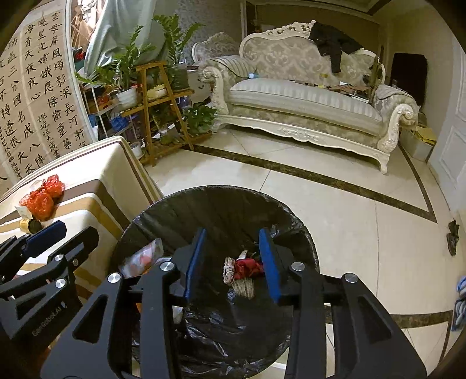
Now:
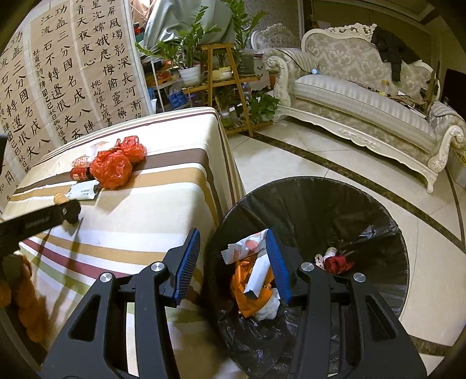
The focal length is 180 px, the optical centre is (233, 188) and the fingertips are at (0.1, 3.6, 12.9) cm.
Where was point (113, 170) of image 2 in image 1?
[40, 206]
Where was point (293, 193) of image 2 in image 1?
[186, 205]
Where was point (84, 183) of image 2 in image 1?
[26, 217]
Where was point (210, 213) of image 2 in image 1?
[109, 233]
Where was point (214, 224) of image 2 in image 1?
[116, 242]
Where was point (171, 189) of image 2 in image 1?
[71, 216]
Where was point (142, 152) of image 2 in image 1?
[60, 188]
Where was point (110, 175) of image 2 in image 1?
[38, 210]
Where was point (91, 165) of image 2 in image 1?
[28, 202]
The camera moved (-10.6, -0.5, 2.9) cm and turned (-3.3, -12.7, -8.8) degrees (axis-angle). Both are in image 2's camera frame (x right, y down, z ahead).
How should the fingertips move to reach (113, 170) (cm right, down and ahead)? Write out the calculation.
Same point in image 1: (40, 206)
Lens distortion: too large to triangulate
Estimated depth ≈ 16.6 cm
Right of the camera ≈ -13.3 cm
Down from the camera ≈ -1.9 cm
Offset = (right, down, depth) - fingertips = (-13.3, -1.9, 16.6) - (0.1, 3.6, 12.9) = (-13.4, -5.5, 3.7) cm
Is that point where the fingertips would close? no
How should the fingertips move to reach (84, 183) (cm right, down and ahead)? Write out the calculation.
Same point in image 1: (26, 217)
Lens distortion: too large to triangulate
Estimated depth ≈ 18.6 cm
Right of the camera ≈ -20.7 cm
Down from the camera ≈ -0.7 cm
Offset = (right, down, depth) - fingertips = (-20.7, -0.7, 18.6) - (0.1, 3.6, 12.9) = (-20.8, -4.3, 5.7) cm
Is that point where the fingertips would close? no
